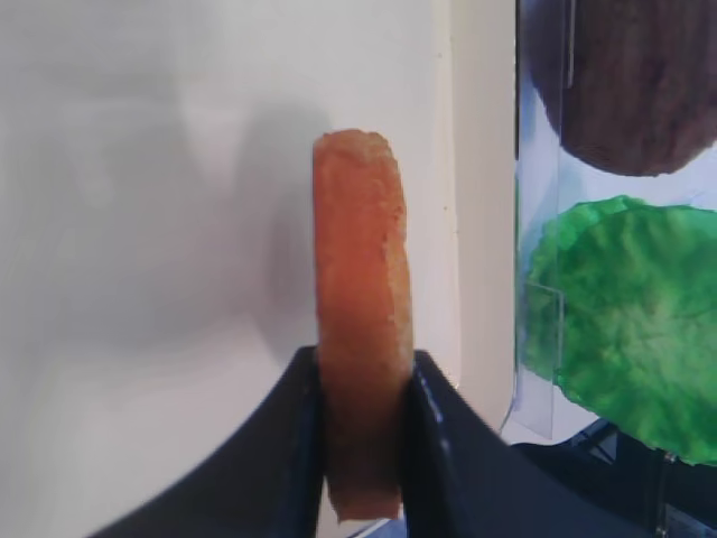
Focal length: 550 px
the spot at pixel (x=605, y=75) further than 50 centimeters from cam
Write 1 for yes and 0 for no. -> 0
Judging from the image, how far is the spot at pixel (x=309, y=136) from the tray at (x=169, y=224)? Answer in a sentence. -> The real-world distance between the spot at pixel (x=309, y=136) and the tray at (x=169, y=224) is approximately 5.3 centimeters.
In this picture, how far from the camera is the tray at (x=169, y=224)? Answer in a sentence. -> In this image, the depth of the tray at (x=169, y=224) is roughly 16.5 centimeters.
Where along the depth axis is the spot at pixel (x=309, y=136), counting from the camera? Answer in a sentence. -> The spot at pixel (x=309, y=136) has a depth from the camera of 18.2 centimeters.
